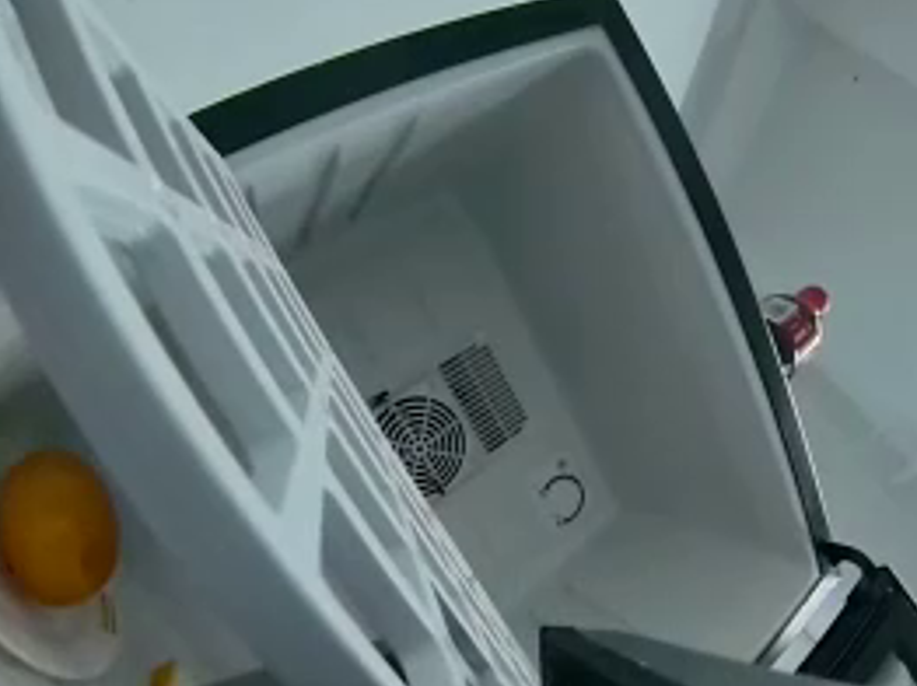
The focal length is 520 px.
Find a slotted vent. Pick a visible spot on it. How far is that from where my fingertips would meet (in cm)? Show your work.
Where the fingertips would meet: at (517, 606), depth ≈ 11.0 cm
Slotted vent: at (477, 383), depth ≈ 43.7 cm
Forward = object depth - fingertip depth = 43.7 - 11.0 = 32.7 cm
Right of the fingertips ≈ -1.1 cm
Down from the fingertips ≈ -3.8 cm
Straight-line distance = sqrt(forward^2 + right^2 + down^2) = sqrt(32.7^2 + (-1.1)^2 + (-3.8)^2) = 32.9 cm
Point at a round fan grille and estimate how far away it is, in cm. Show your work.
Position in the image: (421, 432)
Edges: (403, 396), (455, 479)
Size in the image = sqrt((455 - 403)^2 + (479 - 396)^2) = 98 px
Physical size ≈ 8.0 cm
Distance = focal length * physical size / size in the image = 520 * 8.0 / 98 = 42.4 cm
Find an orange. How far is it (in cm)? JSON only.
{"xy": [57, 523], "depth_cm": 21.1}
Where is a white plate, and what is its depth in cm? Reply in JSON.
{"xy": [64, 642], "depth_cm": 20.8}
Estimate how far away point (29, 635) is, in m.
0.188
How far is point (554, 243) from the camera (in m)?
0.363
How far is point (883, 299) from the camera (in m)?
2.083
